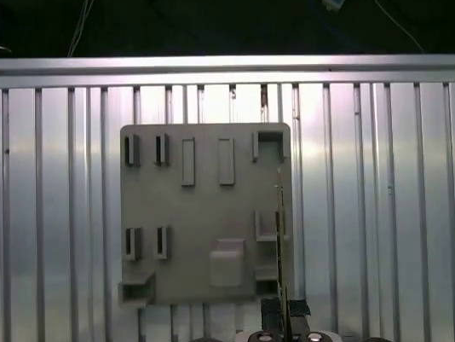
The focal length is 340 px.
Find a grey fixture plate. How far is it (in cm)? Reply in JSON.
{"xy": [199, 199], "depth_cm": 40.8}
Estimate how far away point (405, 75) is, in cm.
43.4
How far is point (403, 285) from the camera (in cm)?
42.5
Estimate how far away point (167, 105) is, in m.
0.422
